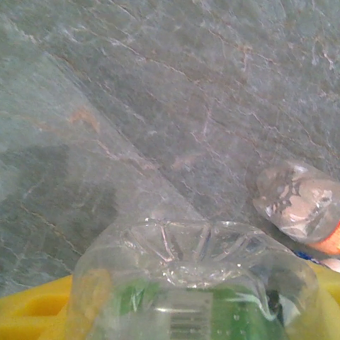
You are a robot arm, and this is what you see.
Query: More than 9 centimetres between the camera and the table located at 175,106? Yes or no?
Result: Yes.
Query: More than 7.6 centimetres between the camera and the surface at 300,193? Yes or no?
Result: Yes.
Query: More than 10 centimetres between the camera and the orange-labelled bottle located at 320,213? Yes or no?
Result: Yes.
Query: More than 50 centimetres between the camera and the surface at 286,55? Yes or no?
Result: No.
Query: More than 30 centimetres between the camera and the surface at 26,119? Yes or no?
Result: No.
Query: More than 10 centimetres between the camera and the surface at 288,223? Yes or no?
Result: Yes.
